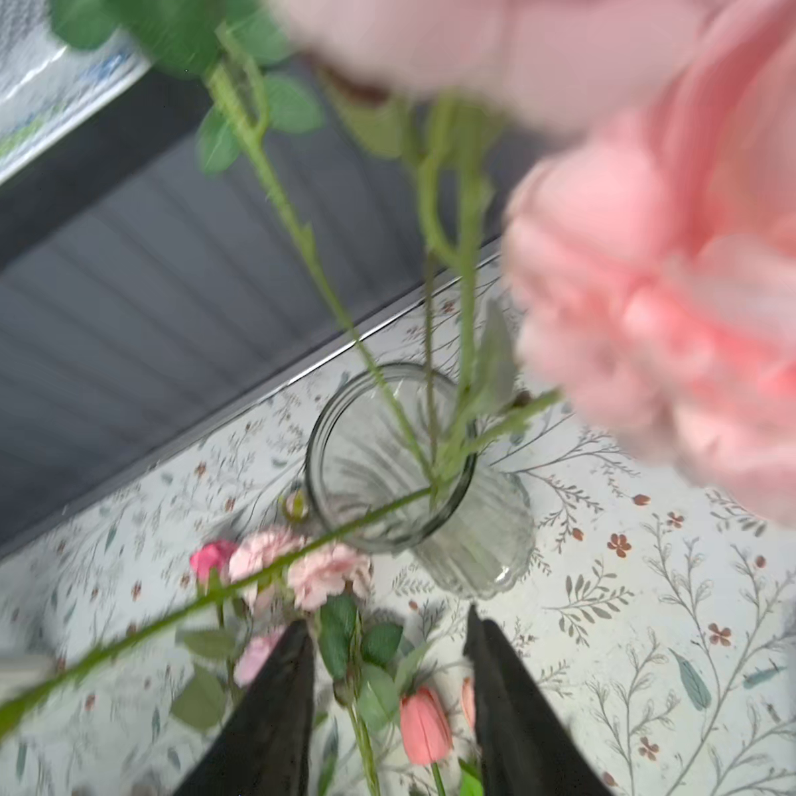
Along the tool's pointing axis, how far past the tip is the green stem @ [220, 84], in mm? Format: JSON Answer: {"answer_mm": 163}
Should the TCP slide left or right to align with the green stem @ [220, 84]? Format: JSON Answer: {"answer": "left"}
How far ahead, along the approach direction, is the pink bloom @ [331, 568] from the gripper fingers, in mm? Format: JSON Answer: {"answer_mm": 228}
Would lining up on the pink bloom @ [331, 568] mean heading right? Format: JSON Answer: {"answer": false}
